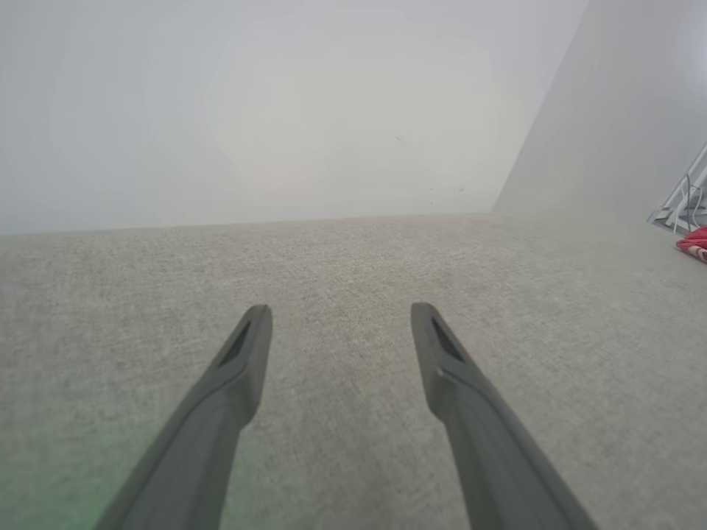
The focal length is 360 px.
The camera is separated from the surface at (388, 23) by 34 centimeters.
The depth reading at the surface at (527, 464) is 6 centimeters.
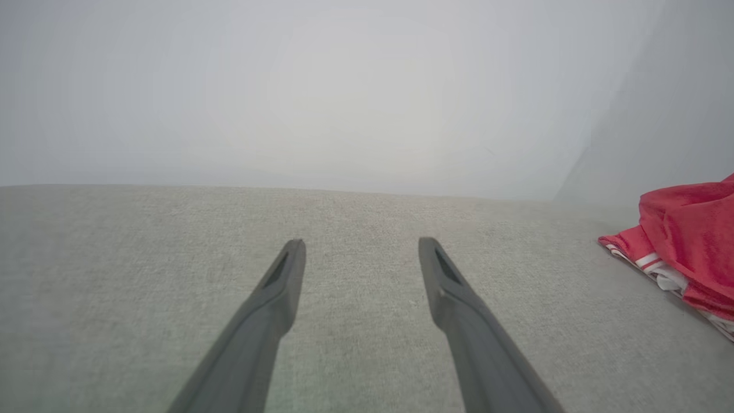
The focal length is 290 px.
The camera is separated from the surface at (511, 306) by 21 centimeters.
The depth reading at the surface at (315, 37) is 37 centimeters.
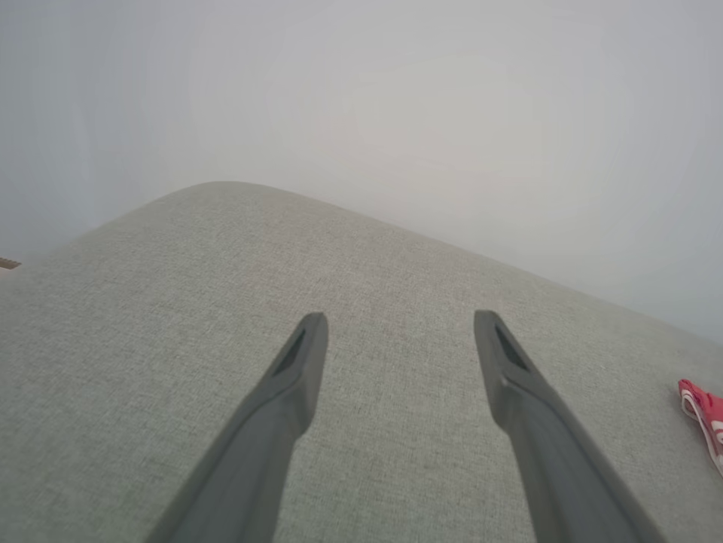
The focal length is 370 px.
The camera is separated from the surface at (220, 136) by 61 centimeters.
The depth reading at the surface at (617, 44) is 42 centimeters.
